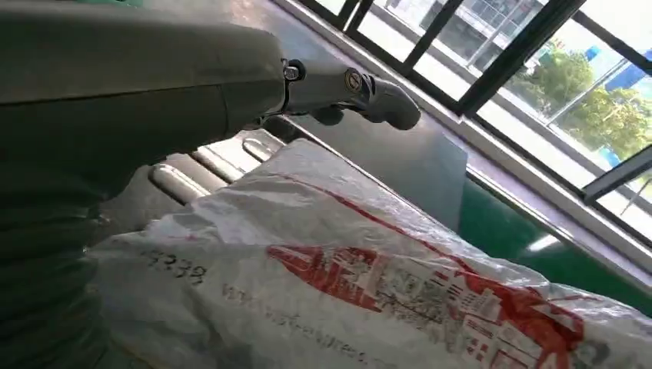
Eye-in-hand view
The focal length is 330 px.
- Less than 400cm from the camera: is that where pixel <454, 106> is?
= yep
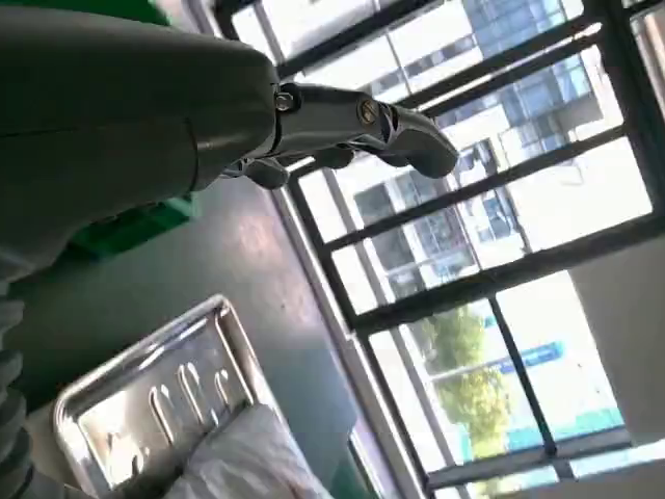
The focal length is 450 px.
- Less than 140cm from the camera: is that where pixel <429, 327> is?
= nope
